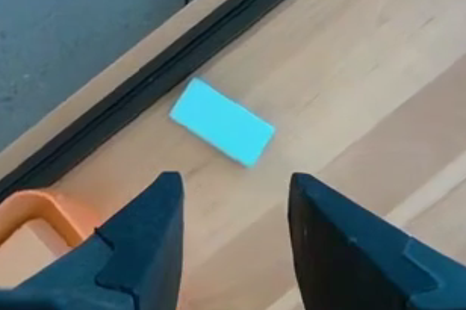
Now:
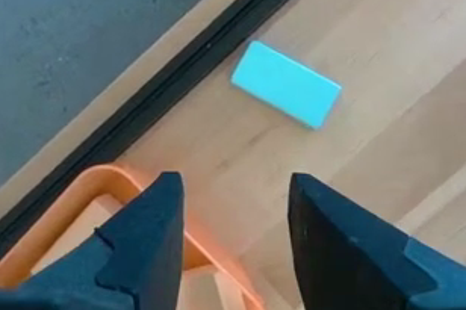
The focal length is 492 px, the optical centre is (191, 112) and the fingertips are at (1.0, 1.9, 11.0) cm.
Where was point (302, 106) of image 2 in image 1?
[237, 145]
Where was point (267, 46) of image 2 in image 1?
[207, 84]
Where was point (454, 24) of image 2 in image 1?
[385, 77]
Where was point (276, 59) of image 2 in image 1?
[214, 98]
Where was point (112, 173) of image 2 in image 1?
[42, 200]
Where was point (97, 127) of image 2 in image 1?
[40, 147]
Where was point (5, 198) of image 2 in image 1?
out of view
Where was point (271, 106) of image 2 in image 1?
[207, 143]
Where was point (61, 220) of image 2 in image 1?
out of view
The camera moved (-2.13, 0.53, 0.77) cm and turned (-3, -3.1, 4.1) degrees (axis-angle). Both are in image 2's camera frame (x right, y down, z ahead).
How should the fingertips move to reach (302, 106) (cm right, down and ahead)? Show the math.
In image 1: (237, 145)
Lens distortion: small
Without the rotation = (237, 145) rotated by (3, 3.1, -4.1) degrees = (265, 115)
Parallax in x = 265 - 302 = -37 px
Pixels from centre = 265 - 191 = 74 px
Depth = (focal length * move right - pixels from centre * move ahead) / parallax = (492 * (-2.13) - 74 * 0.77) / (-37) = (-1047.96 - 56.98) / (-37) = -1104.94 / (-37) = 29.9 cm
Right of the camera = (x - centre x) * depth / focal length = (302 - 191) * 29.9 / 492 = 6.7 cm
Down from the camera = (y - centre y) * depth / focal length = (106 - 112) * 29.9 / 492 = -0.4 cm
From the fingertips = (right, down, depth) - fingertips = (6.7, -0.4, 29.9) - (1.0, 1.9, 11.0) = (5.7, -2.3, 18.9) cm
Is that point where the fingertips would close? no
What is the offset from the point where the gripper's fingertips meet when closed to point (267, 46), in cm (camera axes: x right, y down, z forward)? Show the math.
In image 1: (207, 84)
Lens distortion: small
Without the rotation = (207, 84) rotated by (3, 3.1, -4.1) degrees = (231, 56)
Parallax in x = 231 - 267 = -36 px
Pixels from centre = 231 - 191 = 40 px
Depth = (focal length * move right - pixels from centre * move ahead) / parallax = (492 * (-2.13) - 40 * 0.77) / (-36) = (-1047.96 - 30.8) / (-36) = -1078.76 / (-36) = 30.0 cm
Right of the camera = (x - centre x) * depth / focal length = (267 - 191) * 30.0 / 492 = 4.6 cm
Down from the camera = (y - centre y) * depth / focal length = (46 - 112) * 30.0 / 492 = -4.0 cm
From the fingertips = (right, down, depth) - fingertips = (4.6, -4.0, 30.0) - (1.0, 1.9, 11.0) = (3.6, -5.9, 19.0) cm
Is that point where the fingertips would close? no
